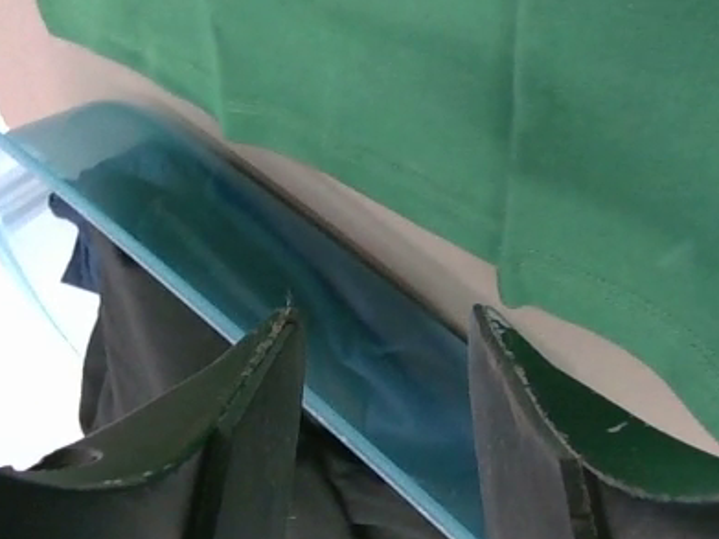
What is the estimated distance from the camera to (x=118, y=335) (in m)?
0.303

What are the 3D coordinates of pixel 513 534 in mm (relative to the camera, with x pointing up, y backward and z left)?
(-35, -96, -21)

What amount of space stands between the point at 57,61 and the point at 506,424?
1.245 ft

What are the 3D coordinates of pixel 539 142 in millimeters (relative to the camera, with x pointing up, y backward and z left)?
(34, -191, -49)

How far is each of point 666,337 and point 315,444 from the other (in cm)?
13.7

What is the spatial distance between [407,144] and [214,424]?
16.0 cm

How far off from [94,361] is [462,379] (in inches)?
7.72

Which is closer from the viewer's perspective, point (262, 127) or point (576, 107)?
point (576, 107)

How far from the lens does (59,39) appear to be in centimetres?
36.4

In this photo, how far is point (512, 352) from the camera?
115 millimetres

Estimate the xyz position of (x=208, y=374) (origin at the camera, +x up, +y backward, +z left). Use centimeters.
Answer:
(-1.5, -10.8, 2.2)

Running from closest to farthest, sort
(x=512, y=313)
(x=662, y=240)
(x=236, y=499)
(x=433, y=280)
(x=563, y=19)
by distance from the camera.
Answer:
(x=236, y=499) → (x=563, y=19) → (x=662, y=240) → (x=512, y=313) → (x=433, y=280)

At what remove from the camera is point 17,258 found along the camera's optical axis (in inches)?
16.46

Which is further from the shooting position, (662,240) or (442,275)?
(442,275)

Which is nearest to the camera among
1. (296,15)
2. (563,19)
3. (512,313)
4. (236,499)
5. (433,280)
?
(236,499)

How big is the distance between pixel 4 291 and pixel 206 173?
305 mm

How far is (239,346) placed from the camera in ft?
0.400

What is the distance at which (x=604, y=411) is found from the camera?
0.300 feet

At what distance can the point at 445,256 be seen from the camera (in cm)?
26.3

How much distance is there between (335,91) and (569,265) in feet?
0.317

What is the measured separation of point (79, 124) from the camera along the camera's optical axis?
1.019 ft

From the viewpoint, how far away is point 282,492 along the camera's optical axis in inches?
4.85

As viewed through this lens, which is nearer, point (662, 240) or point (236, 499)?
point (236, 499)
